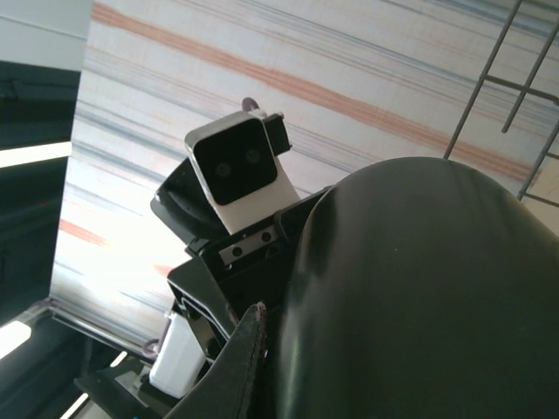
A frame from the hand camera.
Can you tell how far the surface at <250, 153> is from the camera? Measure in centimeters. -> 18.9
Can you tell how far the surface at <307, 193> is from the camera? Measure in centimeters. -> 74.2
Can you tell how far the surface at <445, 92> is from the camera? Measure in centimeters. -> 63.3
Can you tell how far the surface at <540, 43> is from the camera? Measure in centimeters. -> 57.9
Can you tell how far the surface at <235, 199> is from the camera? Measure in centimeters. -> 19.6
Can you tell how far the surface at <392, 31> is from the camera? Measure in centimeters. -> 62.4
